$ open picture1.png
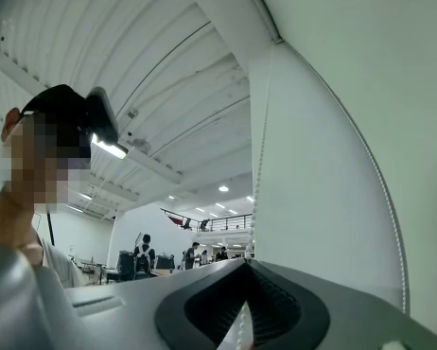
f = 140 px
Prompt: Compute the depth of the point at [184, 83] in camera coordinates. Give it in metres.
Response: 1.23

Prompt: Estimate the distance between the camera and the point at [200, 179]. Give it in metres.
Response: 2.22

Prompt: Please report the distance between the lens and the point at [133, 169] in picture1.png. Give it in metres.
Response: 2.55

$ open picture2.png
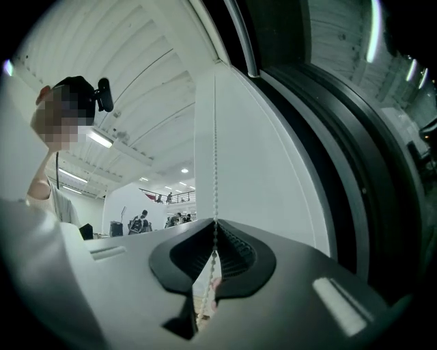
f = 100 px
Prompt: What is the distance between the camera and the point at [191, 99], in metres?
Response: 1.17

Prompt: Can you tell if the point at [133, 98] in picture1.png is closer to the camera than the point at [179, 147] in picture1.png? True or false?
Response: true

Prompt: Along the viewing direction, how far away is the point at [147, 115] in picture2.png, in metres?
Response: 1.23

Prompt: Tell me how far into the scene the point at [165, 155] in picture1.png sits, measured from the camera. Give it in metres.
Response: 2.15

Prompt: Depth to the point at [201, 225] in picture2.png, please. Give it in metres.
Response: 0.09

